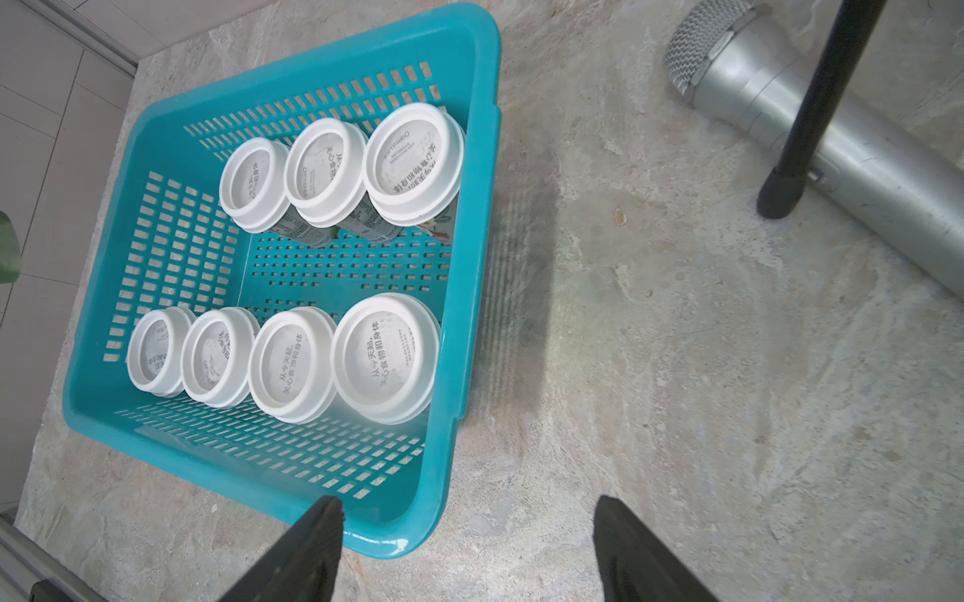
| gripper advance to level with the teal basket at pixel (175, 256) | 26.0 cm |
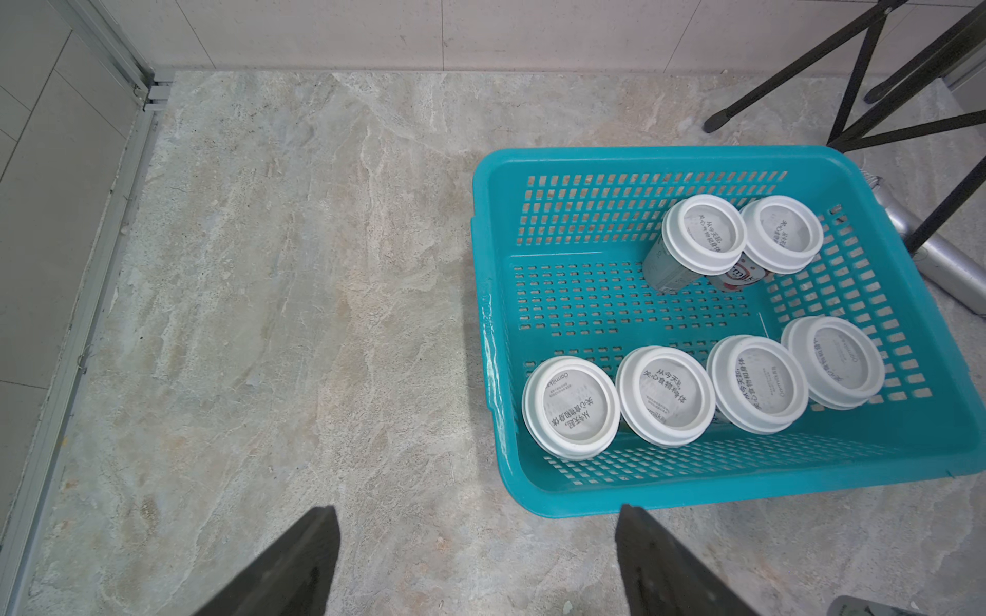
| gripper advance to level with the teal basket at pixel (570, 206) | 27.5 cm |
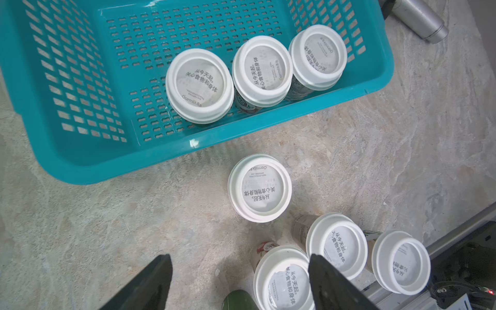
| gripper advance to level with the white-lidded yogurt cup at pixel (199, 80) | 13.8 cm |
